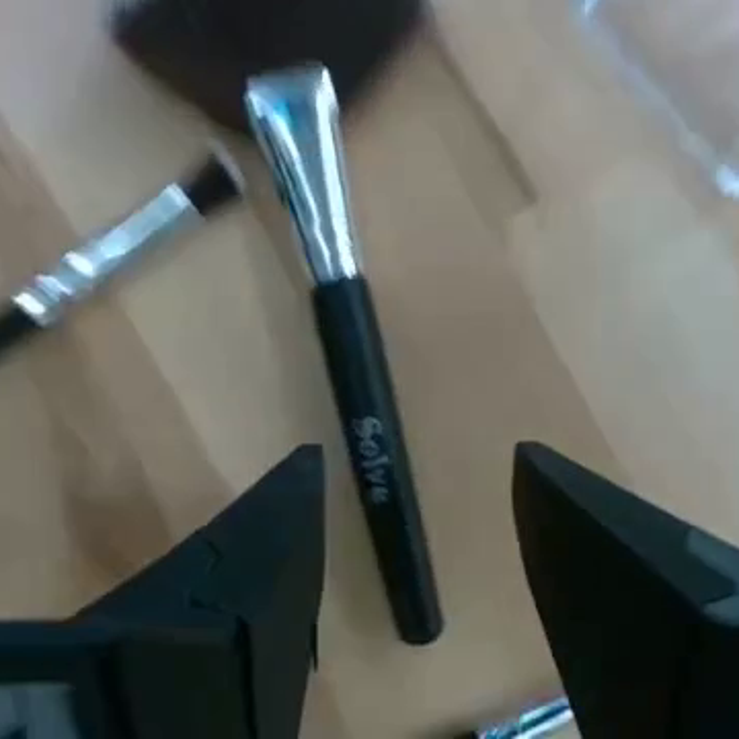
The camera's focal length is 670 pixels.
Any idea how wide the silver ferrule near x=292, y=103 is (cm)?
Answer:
Roughly 1.4 cm.
